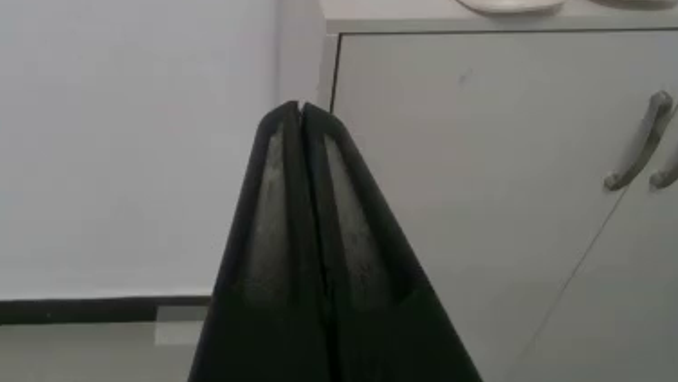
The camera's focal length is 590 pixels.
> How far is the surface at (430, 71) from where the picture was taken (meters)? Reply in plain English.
Measured from the camera, the surface at (430, 71) is 0.336 m away.
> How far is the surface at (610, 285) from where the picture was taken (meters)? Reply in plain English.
Measured from the camera, the surface at (610, 285) is 0.535 m away.
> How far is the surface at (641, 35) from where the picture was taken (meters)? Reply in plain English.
Measured from the camera, the surface at (641, 35) is 0.349 m away.
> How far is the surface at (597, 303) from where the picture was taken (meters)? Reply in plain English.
Measured from the camera, the surface at (597, 303) is 0.554 m away.
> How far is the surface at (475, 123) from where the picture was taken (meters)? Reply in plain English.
Measured from the camera, the surface at (475, 123) is 0.371 m away.
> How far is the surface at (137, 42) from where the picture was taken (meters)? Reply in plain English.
Measured from the camera, the surface at (137, 42) is 0.553 m away.
